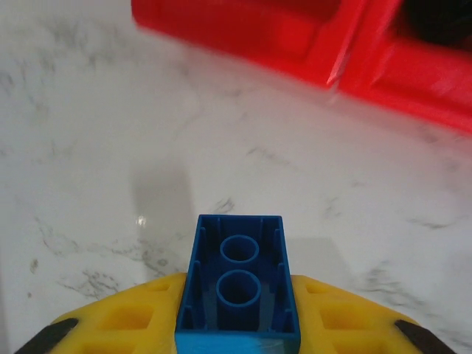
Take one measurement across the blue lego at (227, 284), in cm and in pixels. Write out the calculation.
Physical size ~ 3.0 cm
Edges: (185, 284), (290, 284)
Apparent size = 290 - 185 = 105 px
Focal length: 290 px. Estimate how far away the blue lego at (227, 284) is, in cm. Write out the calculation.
Distance from the camera = focal length * physical size / apparent size = 290 * 3.0 / 105 = 8.3 cm
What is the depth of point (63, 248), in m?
0.169
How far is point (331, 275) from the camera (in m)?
0.146
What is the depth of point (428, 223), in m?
0.146
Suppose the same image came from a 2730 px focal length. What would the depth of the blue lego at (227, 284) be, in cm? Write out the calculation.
Distance from the camera = focal length * physical size / apparent size = 2730 * 3.0 / 105 = 78.0 cm
